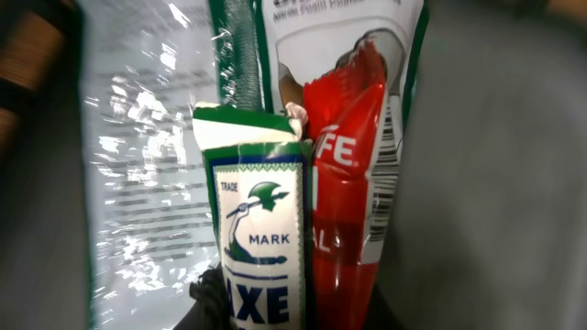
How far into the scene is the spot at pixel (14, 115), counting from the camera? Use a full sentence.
The camera sees the spot at pixel (14, 115) at a depth of 110 millimetres.

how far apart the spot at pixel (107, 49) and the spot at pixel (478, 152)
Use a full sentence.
The spot at pixel (107, 49) and the spot at pixel (478, 152) sit about 172 millimetres from each other.

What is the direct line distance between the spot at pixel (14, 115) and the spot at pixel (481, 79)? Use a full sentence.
The vector from the spot at pixel (14, 115) to the spot at pixel (481, 79) has a length of 203 millimetres.

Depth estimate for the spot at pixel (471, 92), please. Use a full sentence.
From where the picture was taken, the spot at pixel (471, 92) is about 147 millimetres away.

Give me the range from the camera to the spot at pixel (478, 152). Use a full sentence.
The estimated depth of the spot at pixel (478, 152) from the camera is 142 millimetres.

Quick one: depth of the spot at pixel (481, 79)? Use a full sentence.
The camera sees the spot at pixel (481, 79) at a depth of 148 millimetres.

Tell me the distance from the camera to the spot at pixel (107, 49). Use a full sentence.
The camera is separated from the spot at pixel (107, 49) by 122 millimetres.

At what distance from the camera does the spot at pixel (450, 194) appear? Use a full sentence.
By my estimate, the spot at pixel (450, 194) is 140 millimetres from the camera.

